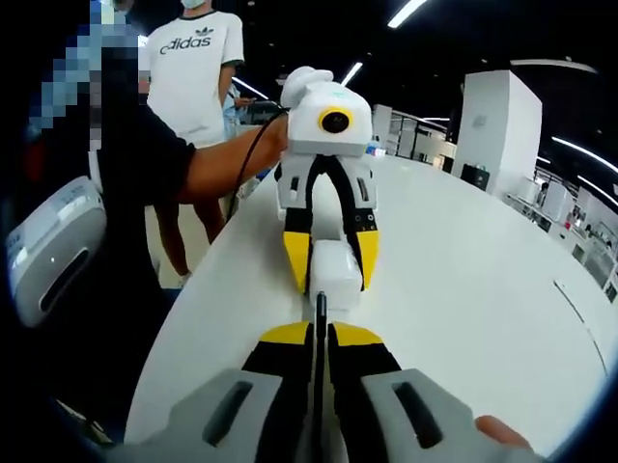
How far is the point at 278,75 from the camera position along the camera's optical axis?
4.429m

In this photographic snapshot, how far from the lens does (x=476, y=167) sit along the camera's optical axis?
212.2cm

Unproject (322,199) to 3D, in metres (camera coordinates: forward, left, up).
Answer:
(0.379, -0.004, 0.068)

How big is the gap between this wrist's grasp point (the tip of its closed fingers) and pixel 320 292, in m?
0.024

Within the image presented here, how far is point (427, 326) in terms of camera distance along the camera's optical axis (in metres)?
0.140

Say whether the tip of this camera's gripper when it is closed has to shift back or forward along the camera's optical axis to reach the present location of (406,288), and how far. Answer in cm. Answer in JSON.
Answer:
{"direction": "forward", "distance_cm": 5.2}

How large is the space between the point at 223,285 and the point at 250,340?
0.062 meters

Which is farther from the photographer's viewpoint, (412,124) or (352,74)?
(412,124)

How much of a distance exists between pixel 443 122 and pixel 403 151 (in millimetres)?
1850

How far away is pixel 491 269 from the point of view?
0.722ft

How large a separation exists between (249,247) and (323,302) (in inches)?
4.76

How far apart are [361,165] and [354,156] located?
12 mm

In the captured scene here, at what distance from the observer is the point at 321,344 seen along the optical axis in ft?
0.366

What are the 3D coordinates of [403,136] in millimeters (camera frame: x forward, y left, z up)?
(6105, -2882, 3446)

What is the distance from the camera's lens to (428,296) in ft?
0.564

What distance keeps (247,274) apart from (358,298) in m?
0.100

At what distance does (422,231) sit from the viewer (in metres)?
0.304

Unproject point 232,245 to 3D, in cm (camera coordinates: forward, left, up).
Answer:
(21.3, 9.8, -1.1)

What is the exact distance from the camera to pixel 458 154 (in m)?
2.637

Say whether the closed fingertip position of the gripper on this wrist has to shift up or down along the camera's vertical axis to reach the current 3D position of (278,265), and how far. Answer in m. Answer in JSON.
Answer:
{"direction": "up", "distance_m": 0.026}

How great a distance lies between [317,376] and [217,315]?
0.084m

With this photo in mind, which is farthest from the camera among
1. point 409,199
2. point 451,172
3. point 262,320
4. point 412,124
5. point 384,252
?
point 412,124

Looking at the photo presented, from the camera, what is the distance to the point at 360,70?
3.963 meters

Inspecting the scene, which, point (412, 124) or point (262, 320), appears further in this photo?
point (412, 124)

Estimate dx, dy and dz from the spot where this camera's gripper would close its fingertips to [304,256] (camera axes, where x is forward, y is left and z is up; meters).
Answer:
(0.033, 0.023, 0.039)

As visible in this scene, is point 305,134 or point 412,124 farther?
point 412,124

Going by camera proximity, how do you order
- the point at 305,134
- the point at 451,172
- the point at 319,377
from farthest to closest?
the point at 451,172, the point at 305,134, the point at 319,377
